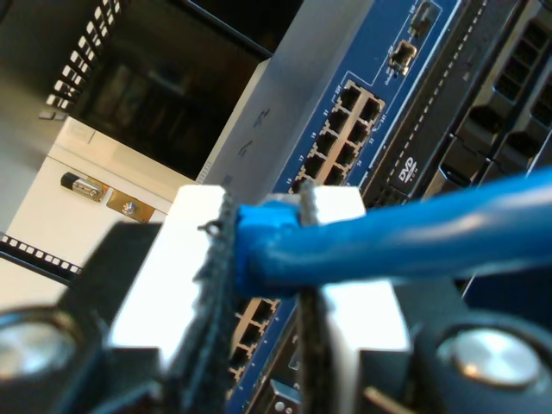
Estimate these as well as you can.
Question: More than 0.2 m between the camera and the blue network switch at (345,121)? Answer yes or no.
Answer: yes

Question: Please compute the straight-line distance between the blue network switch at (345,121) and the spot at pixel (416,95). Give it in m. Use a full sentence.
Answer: Taking depth into account, the blue network switch at (345,121) and the spot at pixel (416,95) are 0.041 m apart.

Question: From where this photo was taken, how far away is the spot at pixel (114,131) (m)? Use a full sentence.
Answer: The distance from the camera to the spot at pixel (114,131) comes out to 2.603 m.

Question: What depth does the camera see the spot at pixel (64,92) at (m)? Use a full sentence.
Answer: From the viewpoint of this photo, the spot at pixel (64,92) is 0.494 m away.

